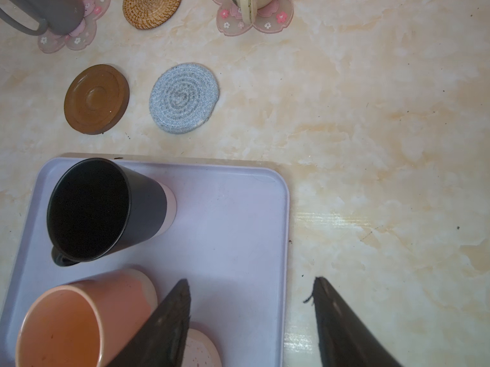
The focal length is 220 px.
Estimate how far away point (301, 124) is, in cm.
28.8
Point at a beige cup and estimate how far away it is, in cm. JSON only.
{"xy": [82, 321], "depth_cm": 24.7}
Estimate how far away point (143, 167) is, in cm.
31.1
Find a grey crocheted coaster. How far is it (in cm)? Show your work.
Pixel: (185, 91)
Opposite edges: (151, 114), (216, 81)
Span in the image = sqrt((216 - 151)^2 + (114 - 81)^2) = 73 px
Actual span ≈ 10.8 cm
Distance from the camera = focal length * actual span / span in the image = 220 * 10.8 / 73 = 32.5 cm
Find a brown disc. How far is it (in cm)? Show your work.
Pixel: (97, 92)
Opposite edges: (75, 129), (117, 71)
Span in the image = sqrt((117 - 75)^2 + (129 - 71)^2) = 72 px
Actual span ≈ 10.9 cm
Distance from the camera = focal length * actual span / span in the image = 220 * 10.9 / 72 = 33.3 cm
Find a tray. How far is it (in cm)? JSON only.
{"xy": [221, 246], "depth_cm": 27.3}
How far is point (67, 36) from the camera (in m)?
0.389
